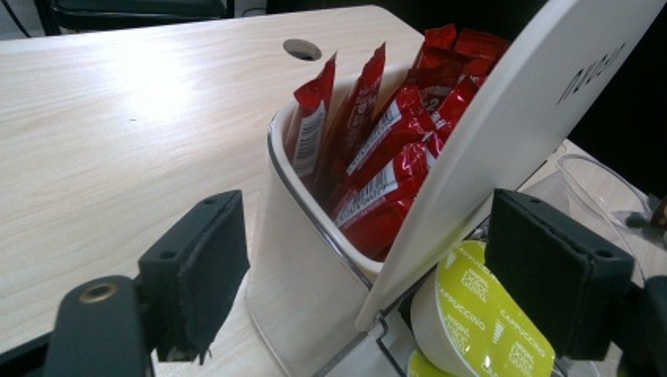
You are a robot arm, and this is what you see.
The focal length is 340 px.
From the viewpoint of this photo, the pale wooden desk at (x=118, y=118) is 28 cm away.
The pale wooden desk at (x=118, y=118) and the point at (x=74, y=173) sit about 6 cm from each other.
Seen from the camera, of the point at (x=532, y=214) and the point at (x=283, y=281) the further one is the point at (x=283, y=281).
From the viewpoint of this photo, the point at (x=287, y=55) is 41 cm away.
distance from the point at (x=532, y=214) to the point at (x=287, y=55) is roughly 38 cm
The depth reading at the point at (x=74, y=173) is 23 cm.
